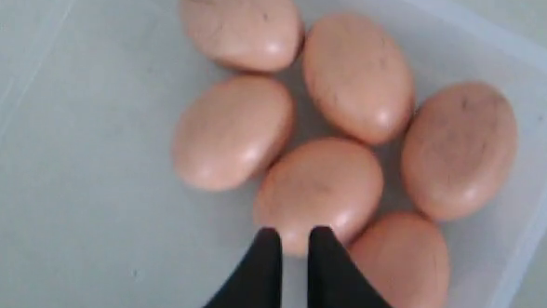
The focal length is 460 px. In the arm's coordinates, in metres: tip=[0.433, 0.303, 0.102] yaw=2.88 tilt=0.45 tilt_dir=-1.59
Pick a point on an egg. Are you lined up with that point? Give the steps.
Egg: pixel (318, 194)
Spot straight below the gripper: (308, 232)
Offset right in the picture ≈ 0.003 m
Offset up in the picture ≈ 0.015 m
Picture right, in the arm's axes = (cos(yaw), sin(yaw)) = (cos(2.88), sin(2.88)) = (-0.966, 0.259)
Picture up, in the arm's axes = (-sin(yaw), cos(yaw)) = (-0.259, -0.966)
Move = offset right × picture right + offset up × picture up = 0.003 × (-0.966, 0.259) + 0.015 × (-0.259, -0.966) = (-0.007, -0.014) m
New position = tip + move = (0.433, 0.303) + (-0.007, -0.014) = (0.426, 0.289) m
Length of the move = √((-0.007)² + (-0.014)²) = 0.016 m
Lined up (within 0.02 m)? 0.016 < 0.02, so yes
